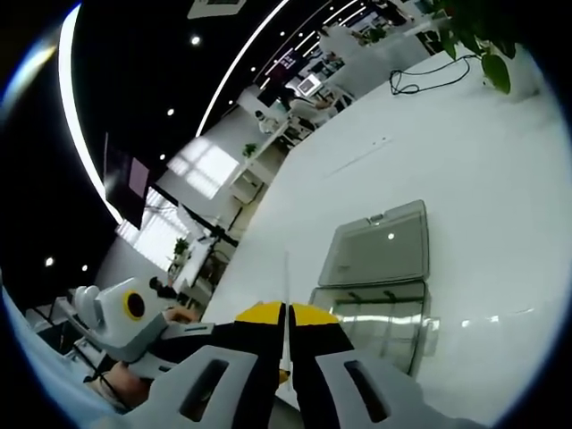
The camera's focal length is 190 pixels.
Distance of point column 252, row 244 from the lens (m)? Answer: 0.717 metres
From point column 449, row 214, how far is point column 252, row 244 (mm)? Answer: 646 millimetres
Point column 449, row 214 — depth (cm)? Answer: 18.7 centimetres
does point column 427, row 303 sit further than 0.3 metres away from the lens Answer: nope
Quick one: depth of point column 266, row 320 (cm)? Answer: 8.4 centimetres
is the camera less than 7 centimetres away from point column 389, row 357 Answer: nope
